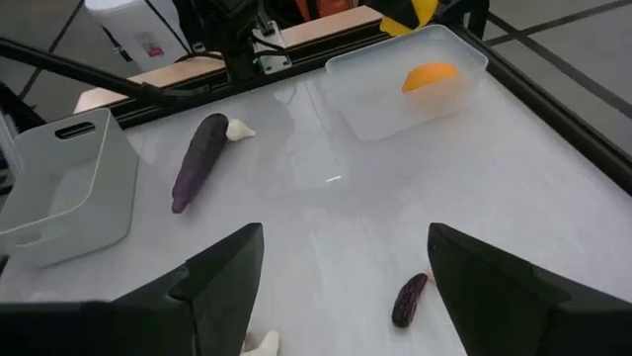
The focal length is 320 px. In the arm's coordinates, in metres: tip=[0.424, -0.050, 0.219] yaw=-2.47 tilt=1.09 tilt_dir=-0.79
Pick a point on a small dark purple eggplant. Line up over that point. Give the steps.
Small dark purple eggplant: at (405, 307)
Spot straight below the gripper: below the image
Gap right in the image ~ 0.024 m
Gap up in the image ~ 0.043 m
Image right, in the arm's axes = (cos(yaw), sin(yaw)) = (cos(-2.47), sin(-2.47)) = (-0.783, -0.622)
Image up, in the arm's axes = (-sin(yaw), cos(yaw)) = (0.622, -0.783)
Move = gap right * image right + gap up * image up = 0.024 * (-0.783, -0.622) + 0.043 * (0.622, -0.783) = (0.008, -0.049) m
Goal = tip + move = (0.424, -0.050) + (0.008, -0.049) = (0.432, -0.099) m
Length of the move = sqrt(0.008**2 + (-0.049)**2) = 0.050 m
Lined up before the move (within 0.02 m)? 0.050 >= 0.02, so no
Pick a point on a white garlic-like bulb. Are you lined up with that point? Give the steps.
White garlic-like bulb: at (238, 132)
Spot straight below the gripper: below the image
Gap right in the image ~ -0.170 m
Gap up in the image ~ 0.308 m
Image right, in the arm's axes = (cos(yaw), sin(yaw)) = (cos(-2.47), sin(-2.47)) = (-0.783, -0.622)
Image up, in the arm's axes = (-sin(yaw), cos(yaw)) = (0.622, -0.783)
Move = gap right * image right + gap up * image up = -0.170 * (-0.783, -0.622) + 0.308 * (0.622, -0.783) = (0.325, -0.135) m
Goal = tip + move = (0.424, -0.050) + (0.325, -0.135) = (0.749, -0.185) m
Length of the move = sqrt(0.325**2 + (-0.135)**2) = 0.352 m
Lined up (within 0.02 m)? 0.352 >= 0.02, so no
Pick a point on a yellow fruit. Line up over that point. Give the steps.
Yellow fruit: at (429, 73)
Spot straight below the gripper: below the image
Gap right in the image ~ 0.108 m
Gap up in the image ~ 0.330 m
Image right, in the arm's axes = (cos(yaw), sin(yaw)) = (cos(-2.47), sin(-2.47)) = (-0.783, -0.622)
Image up, in the arm's axes = (-sin(yaw), cos(yaw)) = (0.622, -0.783)
Move = gap right * image right + gap up * image up = 0.108 * (-0.783, -0.622) + 0.330 * (0.622, -0.783) = (0.121, -0.326) m
Goal = tip + move = (0.424, -0.050) + (0.121, -0.326) = (0.545, -0.376) m
Length of the move = sqrt(0.121**2 + (-0.326)**2) = 0.348 m
Lined up before the move (within 0.02 m)? 0.348 >= 0.02, so no
